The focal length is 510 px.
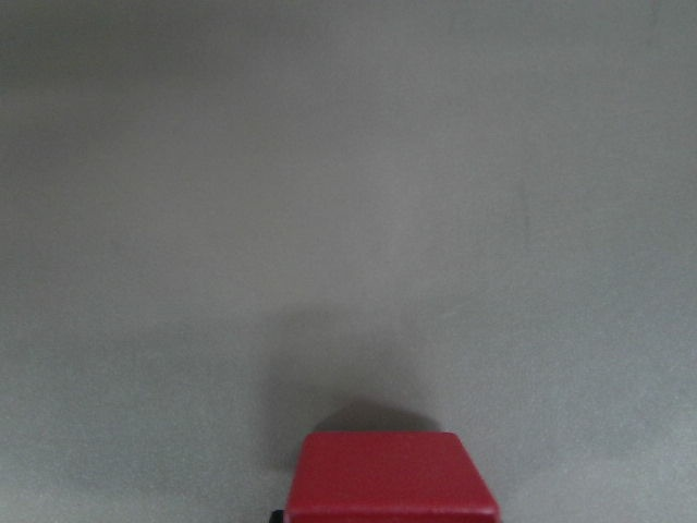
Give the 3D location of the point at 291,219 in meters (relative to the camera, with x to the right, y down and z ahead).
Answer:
(-0.019, -0.015, 0.169)

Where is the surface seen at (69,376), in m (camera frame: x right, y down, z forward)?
(-0.092, 0.037, 0.165)

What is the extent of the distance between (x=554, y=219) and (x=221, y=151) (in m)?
0.114

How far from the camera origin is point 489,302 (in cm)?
17.0

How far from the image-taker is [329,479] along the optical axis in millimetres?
125

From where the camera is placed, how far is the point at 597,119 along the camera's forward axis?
0.173 m

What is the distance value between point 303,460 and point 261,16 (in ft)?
0.462

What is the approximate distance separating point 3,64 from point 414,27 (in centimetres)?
13.7

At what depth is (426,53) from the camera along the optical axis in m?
0.171

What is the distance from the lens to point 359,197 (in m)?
0.170

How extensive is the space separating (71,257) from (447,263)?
124 mm

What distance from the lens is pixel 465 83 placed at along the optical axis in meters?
0.172

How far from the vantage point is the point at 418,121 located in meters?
0.171

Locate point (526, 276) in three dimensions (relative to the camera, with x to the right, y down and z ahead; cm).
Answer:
(6.0, 0.4, 17.1)

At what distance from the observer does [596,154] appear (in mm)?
173

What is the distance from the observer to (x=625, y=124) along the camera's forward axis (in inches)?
6.82

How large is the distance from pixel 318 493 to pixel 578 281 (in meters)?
0.111

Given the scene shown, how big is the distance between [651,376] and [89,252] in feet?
0.633
